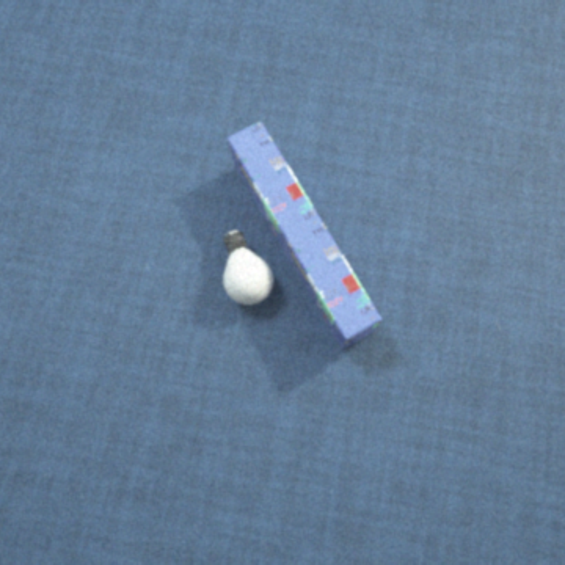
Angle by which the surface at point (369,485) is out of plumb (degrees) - 90 deg
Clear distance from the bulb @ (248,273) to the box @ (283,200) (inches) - 0.5 inches
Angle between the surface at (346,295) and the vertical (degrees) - 90 deg
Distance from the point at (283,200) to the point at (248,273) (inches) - 1.7 inches
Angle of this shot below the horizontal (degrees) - 75 deg
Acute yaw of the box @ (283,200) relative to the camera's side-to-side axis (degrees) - 61 deg
